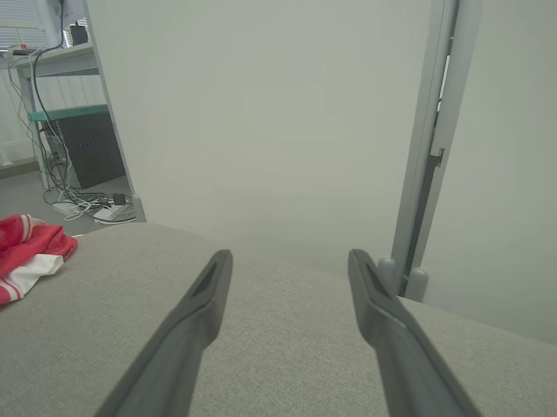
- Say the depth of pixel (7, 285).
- Around 0.370 metres
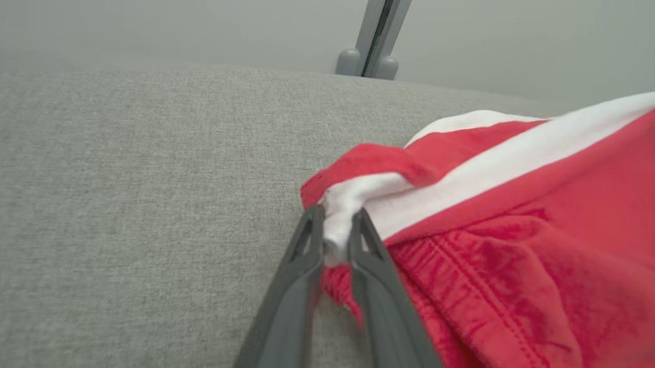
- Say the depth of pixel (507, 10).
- Around 0.535 metres
